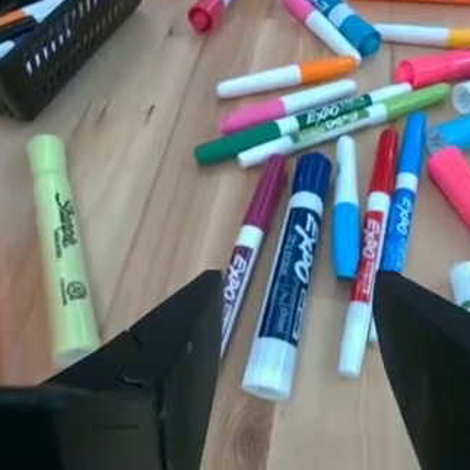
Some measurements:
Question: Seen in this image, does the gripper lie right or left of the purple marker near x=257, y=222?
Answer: Right.

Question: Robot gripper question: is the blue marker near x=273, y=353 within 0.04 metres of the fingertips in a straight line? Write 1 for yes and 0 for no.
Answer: 0

